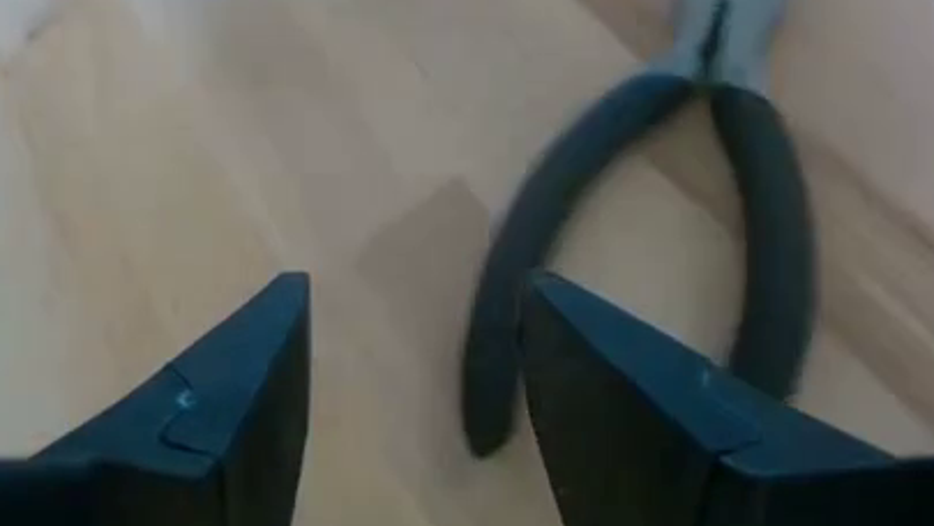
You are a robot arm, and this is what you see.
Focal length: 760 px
1. Sideways, where's the black-handled pliers at 771,206 compared to the fingertips? Tell me briefly.
About 5.8 centimeters to the right, I think.
2. Estimate how far from the lens the black-handled pliers at 771,206 is. Tell me briefly.
Roughly 13.0 centimeters.
